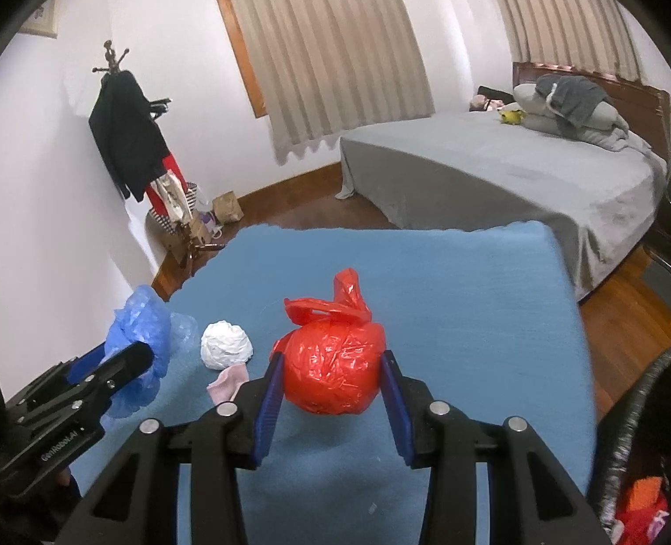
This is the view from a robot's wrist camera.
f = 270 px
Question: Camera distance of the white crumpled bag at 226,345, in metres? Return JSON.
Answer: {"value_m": 0.248}

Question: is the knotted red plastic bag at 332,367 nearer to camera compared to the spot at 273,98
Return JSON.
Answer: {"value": true}

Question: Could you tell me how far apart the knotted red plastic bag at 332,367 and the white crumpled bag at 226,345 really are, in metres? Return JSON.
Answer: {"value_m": 0.177}

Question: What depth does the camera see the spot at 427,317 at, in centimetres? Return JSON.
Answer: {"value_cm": 25.4}

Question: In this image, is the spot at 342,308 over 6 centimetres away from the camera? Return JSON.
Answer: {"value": true}

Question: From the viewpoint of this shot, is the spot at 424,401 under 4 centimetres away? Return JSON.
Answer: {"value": false}

